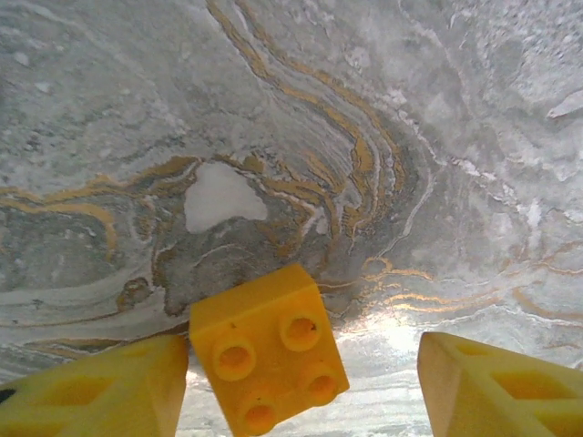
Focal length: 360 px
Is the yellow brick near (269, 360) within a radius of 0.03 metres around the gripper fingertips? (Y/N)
Y
